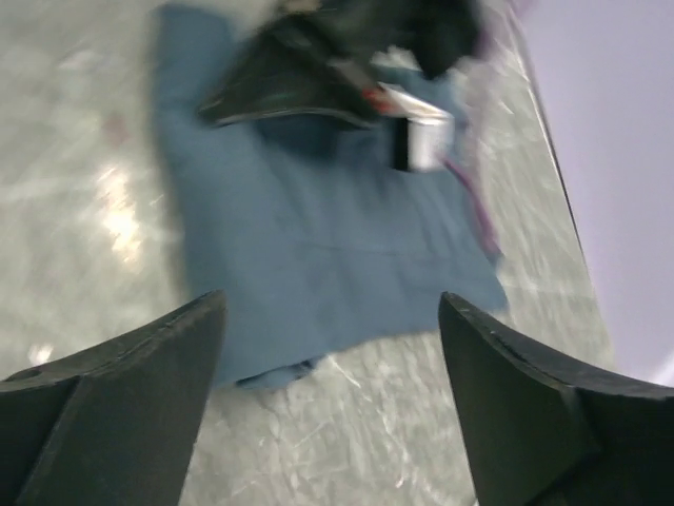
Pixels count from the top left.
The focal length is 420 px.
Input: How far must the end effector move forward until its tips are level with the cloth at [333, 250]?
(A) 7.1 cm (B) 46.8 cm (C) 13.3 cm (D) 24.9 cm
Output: C
